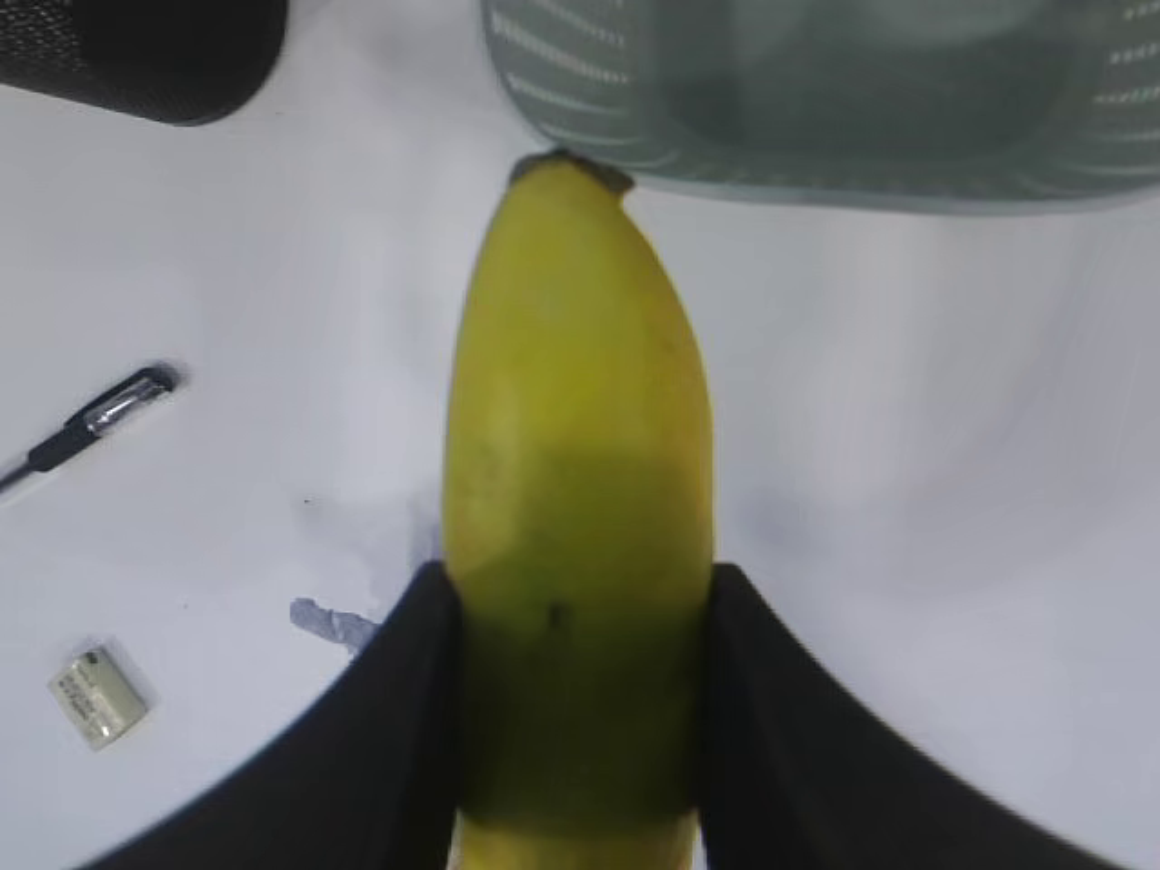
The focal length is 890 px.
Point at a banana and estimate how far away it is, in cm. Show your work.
Location: (577, 463)
Edges: (444, 511), (711, 511)
Size in pixels = 711 - 444 = 267 px
Real size: about 2.9 cm
Distance from the camera = focal length * real size / size in pixels = 890 * 2.9 / 267 = 9.7 cm
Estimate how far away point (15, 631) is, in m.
0.36
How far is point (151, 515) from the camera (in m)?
0.33
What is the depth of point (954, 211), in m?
0.24
